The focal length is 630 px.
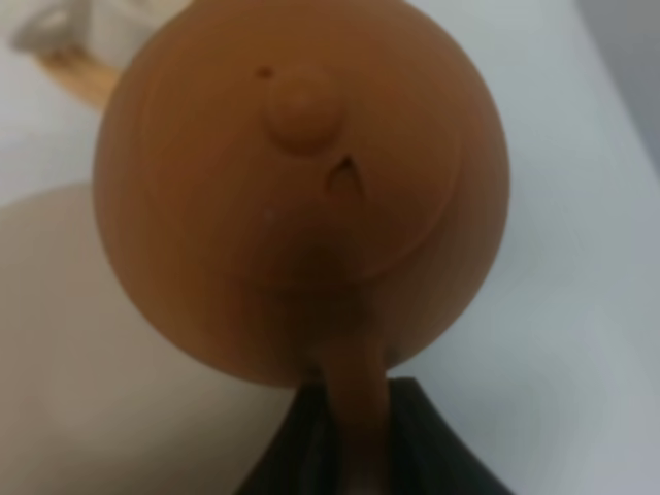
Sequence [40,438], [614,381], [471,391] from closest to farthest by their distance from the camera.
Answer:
[40,438] → [471,391] → [614,381]

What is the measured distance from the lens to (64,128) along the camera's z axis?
175 mm

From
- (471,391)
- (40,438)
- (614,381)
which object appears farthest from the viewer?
(614,381)

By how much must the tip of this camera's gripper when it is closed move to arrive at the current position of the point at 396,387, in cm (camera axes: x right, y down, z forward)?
(0.9, -0.5, -0.9)

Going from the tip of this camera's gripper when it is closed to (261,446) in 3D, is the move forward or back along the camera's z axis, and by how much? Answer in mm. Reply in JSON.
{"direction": "forward", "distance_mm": 62}

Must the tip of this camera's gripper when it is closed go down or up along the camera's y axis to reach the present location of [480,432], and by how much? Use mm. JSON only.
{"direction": "down", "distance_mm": 38}

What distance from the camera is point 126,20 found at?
154 mm

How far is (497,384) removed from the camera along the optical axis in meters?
0.24

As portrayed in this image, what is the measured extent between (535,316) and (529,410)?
0.04 metres

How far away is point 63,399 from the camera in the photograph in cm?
16.3

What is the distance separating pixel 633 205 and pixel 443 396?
0.479 ft

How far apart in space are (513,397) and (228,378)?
4.77 inches

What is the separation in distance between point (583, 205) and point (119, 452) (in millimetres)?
216

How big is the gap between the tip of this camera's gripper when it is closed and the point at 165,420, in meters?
0.07

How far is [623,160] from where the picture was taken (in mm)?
301

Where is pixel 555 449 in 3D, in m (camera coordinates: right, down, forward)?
(0.090, 0.080, 0.255)

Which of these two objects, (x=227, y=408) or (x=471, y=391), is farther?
(x=471, y=391)

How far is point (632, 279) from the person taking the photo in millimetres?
294

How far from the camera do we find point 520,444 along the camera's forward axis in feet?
0.80

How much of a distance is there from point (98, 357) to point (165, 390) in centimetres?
2.0

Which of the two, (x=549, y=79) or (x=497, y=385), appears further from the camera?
(x=549, y=79)

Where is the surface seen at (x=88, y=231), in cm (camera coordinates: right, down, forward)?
(-6.6, -0.5, 17.1)

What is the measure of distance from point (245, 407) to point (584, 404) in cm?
15.7

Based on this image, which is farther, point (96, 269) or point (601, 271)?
point (601, 271)

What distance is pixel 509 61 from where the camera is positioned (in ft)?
0.89

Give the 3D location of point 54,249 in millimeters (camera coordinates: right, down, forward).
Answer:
(-73, 0, 165)

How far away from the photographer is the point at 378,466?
0.10 m
